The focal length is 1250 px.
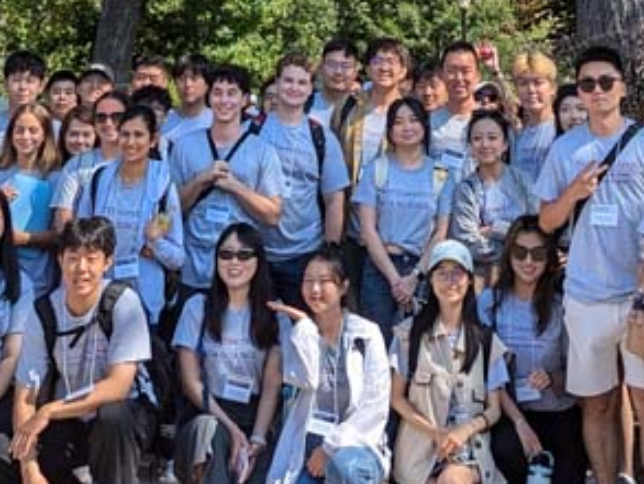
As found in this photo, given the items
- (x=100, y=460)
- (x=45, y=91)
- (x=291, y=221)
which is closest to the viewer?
(x=100, y=460)

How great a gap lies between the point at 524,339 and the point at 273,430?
3.65 ft

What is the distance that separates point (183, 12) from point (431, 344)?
65.8 ft

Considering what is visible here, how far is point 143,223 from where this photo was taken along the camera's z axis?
5.36 m

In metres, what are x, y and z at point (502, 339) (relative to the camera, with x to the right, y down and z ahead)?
(0.75, 0.41, 5.25)

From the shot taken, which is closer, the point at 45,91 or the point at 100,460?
the point at 100,460

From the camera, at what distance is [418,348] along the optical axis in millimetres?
5064

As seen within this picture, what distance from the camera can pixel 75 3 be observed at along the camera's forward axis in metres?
26.2

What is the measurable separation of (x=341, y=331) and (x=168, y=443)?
1.10 m

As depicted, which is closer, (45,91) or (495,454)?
(495,454)

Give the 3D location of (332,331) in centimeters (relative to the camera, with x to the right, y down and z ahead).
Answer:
(4, 36, 501)

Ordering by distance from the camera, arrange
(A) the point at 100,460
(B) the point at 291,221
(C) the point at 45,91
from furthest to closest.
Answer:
(C) the point at 45,91
(B) the point at 291,221
(A) the point at 100,460

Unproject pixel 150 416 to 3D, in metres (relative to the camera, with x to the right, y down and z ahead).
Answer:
(-0.71, 0.72, 5.12)

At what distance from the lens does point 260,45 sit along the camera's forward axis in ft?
79.9

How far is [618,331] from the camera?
4.90 meters

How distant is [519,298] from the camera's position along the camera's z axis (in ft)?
17.4

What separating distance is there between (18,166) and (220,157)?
95 centimetres

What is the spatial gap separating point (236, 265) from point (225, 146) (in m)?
0.90

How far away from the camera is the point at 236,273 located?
506 cm

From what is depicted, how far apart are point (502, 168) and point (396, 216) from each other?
0.51m

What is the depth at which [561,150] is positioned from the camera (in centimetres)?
513

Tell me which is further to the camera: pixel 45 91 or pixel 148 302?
pixel 45 91

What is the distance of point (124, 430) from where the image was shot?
15.6 ft
